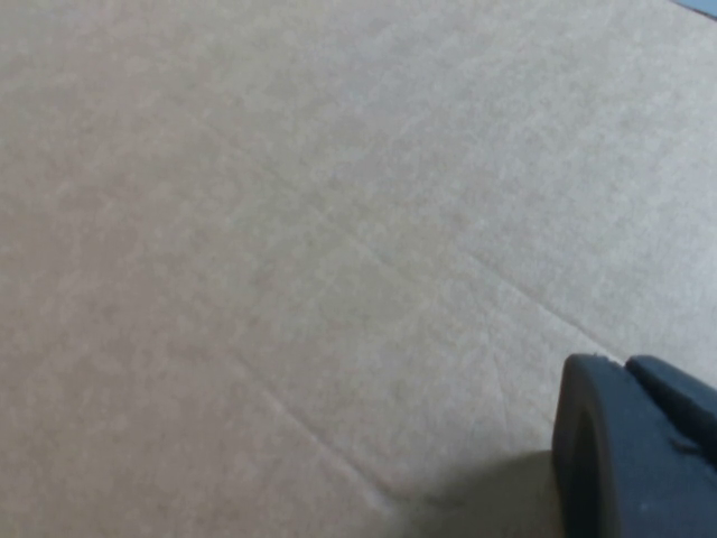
**Question:** does the point at (408, 498) exceed 75 millimeters in distance from the camera
**Answer:** yes

**Question:** From where the camera stands, is the point at (224, 70) or the point at (109, 270) closer?
**Answer:** the point at (109, 270)

**Question:** dist the point at (322, 47) to the point at (663, 305) in mm?
**Answer:** 130 millimeters

**Question:** From the camera, how far is the point at (475, 439) in mm?
**Answer:** 134 millimeters

**Question:** How far off is the point at (663, 305) from whoever took this picture in mm?
**Answer:** 155 millimeters

**Question:** If I'm looking through this camera, how far away is the point at (396, 322) in mm?
**Answer:** 150 millimeters

**Question:** What is the Euclidean distance between the point at (408, 498) and the point at (224, 70) in mm?
**Answer:** 142 millimeters

